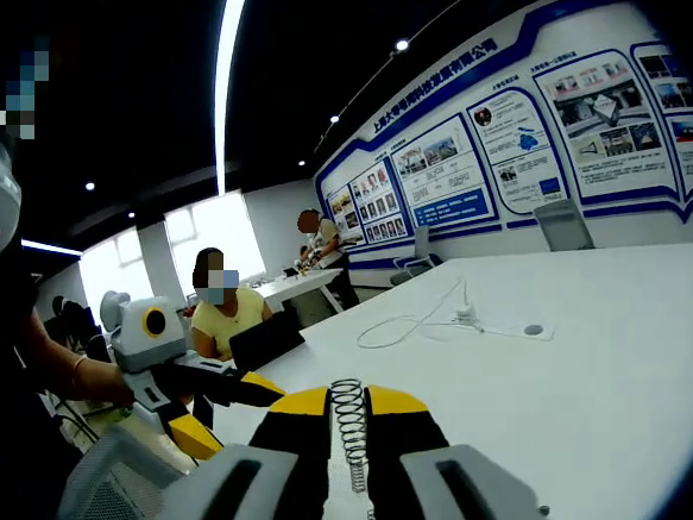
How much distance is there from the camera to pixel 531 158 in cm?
149.0

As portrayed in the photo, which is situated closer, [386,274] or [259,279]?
[386,274]

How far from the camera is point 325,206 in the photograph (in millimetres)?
5059

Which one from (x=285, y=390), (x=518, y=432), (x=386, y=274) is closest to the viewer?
(x=518, y=432)

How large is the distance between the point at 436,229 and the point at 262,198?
3.58 m

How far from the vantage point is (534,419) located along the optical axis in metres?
0.19

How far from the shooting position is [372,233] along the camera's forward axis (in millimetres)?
3898

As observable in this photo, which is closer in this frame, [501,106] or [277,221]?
[501,106]

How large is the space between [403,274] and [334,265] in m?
0.81

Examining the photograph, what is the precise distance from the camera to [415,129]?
2464mm

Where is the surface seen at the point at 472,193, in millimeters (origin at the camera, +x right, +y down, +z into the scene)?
(1218, -657, 2151)

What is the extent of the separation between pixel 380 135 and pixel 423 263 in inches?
68.81

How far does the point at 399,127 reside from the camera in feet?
8.70

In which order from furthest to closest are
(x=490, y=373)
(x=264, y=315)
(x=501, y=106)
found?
1. (x=501, y=106)
2. (x=264, y=315)
3. (x=490, y=373)

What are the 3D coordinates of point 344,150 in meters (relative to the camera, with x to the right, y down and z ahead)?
(-0.042, -1.797, 3.832)

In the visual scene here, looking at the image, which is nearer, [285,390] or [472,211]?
[285,390]

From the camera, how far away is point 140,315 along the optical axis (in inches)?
6.40

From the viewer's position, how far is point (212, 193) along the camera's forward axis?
4.34m

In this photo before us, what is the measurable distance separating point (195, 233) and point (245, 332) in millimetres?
4485

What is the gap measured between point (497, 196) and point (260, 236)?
417.0 centimetres

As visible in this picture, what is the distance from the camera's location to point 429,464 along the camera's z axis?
1.79 inches

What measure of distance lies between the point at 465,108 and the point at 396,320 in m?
2.19

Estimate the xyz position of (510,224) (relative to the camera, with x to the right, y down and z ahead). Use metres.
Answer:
(1.477, -0.337, 1.894)
